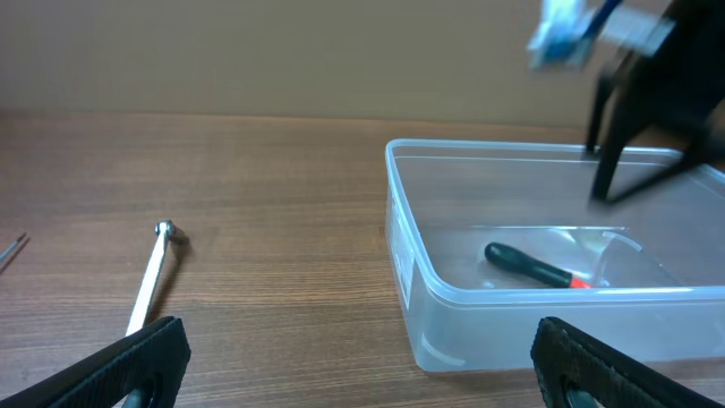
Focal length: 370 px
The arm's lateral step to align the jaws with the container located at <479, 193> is 4.6 inches right.
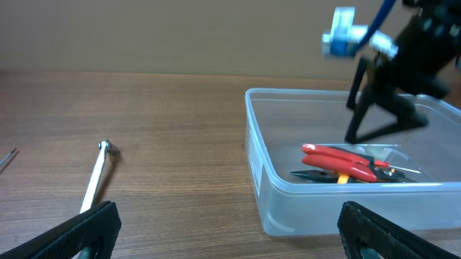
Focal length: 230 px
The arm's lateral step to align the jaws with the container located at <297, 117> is 4.0 inches right.
